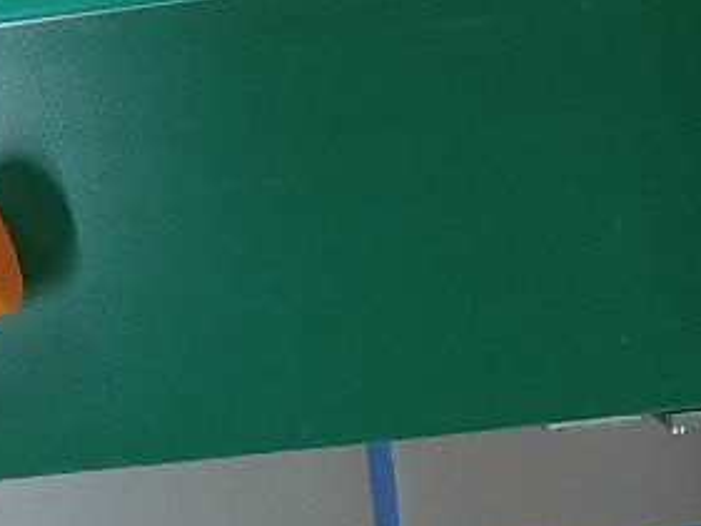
what depth is the spot at pixel (76, 93) at
I need it in millimetres. Return JSON.
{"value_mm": 379}

What is the true 3D distance from the spot at pixel (512, 93) to the spot at pixel (362, 405)? I need it in millimetres. Return JSON.
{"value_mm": 111}

Less than 200 millimeters between the lens and the spot at pixel (315, 235)? Return JSON.
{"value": false}

How far does the spot at pixel (362, 405) lie from the point of view of this shot? I need it in millimetres. Return JSON.
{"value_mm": 387}

